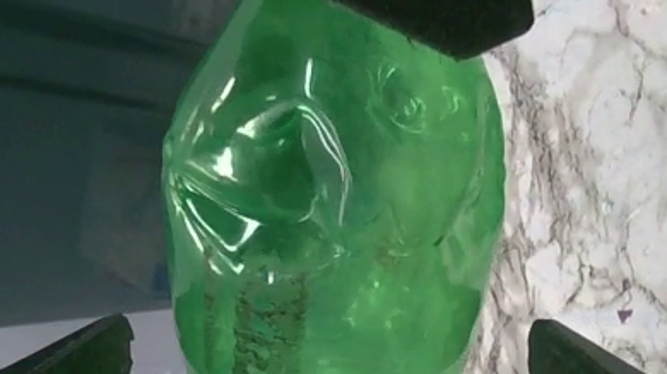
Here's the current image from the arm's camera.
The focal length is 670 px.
1. Measure how far the green plastic bottle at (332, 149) is from the gripper's fingertips. I need it in centimetres.
Around 6.6 cm to the green plastic bottle.
